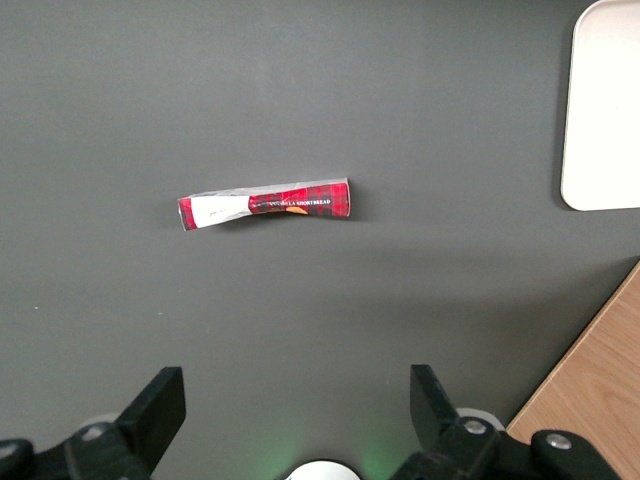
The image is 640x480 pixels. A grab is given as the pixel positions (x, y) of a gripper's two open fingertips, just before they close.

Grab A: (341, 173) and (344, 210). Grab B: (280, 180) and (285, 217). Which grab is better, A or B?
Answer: B

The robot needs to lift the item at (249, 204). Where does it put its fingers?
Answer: [[262, 183], [267, 217]]

